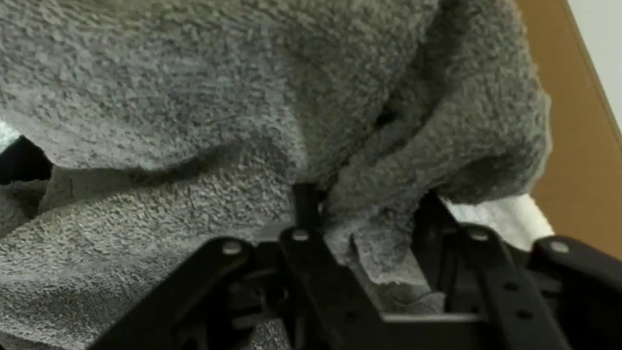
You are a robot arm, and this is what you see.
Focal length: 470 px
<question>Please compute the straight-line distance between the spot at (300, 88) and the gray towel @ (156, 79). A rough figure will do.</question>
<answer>5 centimetres</answer>
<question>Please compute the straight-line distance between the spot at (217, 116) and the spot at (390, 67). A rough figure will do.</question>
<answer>6 centimetres</answer>
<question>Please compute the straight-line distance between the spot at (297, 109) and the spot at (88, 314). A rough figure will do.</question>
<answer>19 centimetres</answer>
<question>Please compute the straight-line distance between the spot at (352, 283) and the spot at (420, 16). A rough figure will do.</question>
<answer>7 centimetres</answer>
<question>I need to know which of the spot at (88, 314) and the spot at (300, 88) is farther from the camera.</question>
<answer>the spot at (88, 314)</answer>
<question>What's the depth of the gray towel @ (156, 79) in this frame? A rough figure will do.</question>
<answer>14 centimetres</answer>
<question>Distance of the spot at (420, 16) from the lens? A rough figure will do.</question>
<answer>13 centimetres</answer>
